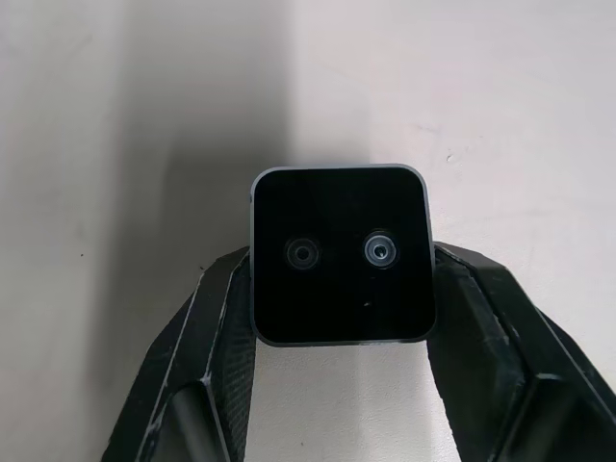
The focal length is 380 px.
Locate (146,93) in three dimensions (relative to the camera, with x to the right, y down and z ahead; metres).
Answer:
(-0.050, -0.043, 0.122)

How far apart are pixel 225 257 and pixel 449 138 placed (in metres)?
0.087

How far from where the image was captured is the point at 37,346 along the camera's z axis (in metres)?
0.100

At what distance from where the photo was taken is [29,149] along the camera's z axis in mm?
113

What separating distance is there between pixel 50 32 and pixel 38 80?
0.017m

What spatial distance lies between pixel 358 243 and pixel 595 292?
0.089 meters

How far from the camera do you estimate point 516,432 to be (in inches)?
2.37

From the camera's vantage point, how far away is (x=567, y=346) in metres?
0.061

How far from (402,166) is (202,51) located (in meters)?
0.080

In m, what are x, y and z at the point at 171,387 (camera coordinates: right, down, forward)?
(-0.020, 0.024, 0.057)

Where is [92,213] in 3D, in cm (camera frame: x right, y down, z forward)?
(-6.1, -0.5, 11.1)

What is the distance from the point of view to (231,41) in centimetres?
12.8

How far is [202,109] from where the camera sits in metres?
0.122

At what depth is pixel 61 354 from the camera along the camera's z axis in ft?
0.329

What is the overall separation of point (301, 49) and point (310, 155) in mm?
40

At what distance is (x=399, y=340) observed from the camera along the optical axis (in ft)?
0.271

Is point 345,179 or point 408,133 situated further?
point 408,133

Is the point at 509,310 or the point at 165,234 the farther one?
the point at 165,234

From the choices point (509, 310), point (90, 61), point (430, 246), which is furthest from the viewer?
point (90, 61)

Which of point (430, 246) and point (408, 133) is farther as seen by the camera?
point (408, 133)

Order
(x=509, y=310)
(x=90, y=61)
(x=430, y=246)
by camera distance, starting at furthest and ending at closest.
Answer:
1. (x=90, y=61)
2. (x=430, y=246)
3. (x=509, y=310)

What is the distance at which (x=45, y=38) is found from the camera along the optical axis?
4.79 inches
